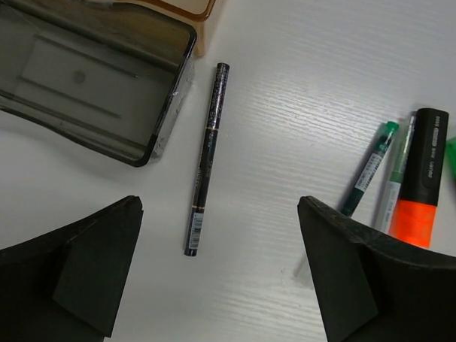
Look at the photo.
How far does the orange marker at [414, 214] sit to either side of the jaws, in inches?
right by 5.6
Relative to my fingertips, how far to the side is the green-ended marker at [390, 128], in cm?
right by 12.8
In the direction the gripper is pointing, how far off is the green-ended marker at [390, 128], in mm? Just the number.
82
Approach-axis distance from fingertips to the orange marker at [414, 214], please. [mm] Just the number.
28
